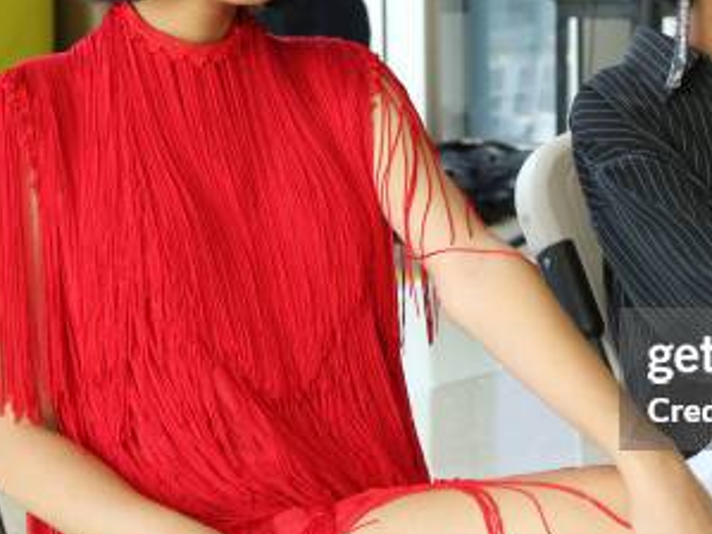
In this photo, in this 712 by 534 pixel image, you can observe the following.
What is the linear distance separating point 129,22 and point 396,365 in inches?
14.8

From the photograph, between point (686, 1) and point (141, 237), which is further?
point (686, 1)

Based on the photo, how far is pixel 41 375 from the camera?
5.12 ft

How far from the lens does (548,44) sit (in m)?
8.54

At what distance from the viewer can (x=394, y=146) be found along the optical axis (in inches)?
65.7

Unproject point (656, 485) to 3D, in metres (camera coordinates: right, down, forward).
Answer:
(0.22, 0.16, 1.39)

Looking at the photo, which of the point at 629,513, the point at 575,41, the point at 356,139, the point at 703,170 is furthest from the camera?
the point at 575,41

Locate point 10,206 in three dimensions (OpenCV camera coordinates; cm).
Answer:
(-27, -5, 154)

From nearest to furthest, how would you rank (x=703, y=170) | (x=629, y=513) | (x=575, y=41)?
(x=629, y=513), (x=703, y=170), (x=575, y=41)

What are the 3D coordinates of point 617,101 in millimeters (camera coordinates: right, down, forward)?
(284, -179, 2076)

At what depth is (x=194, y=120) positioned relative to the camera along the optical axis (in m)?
1.63

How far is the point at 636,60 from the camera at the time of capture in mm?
2133

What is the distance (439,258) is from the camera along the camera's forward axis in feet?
5.41

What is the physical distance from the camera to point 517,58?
27.9 feet

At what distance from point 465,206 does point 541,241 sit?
0.34m

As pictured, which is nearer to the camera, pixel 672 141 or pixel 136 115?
pixel 136 115

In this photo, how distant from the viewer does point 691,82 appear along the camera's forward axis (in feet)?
6.94

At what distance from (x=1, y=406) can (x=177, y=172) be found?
0.24m

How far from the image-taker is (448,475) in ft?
12.2

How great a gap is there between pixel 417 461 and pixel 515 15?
696 centimetres

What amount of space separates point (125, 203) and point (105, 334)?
11 centimetres

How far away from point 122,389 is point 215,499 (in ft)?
0.39

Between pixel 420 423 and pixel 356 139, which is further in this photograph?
pixel 420 423
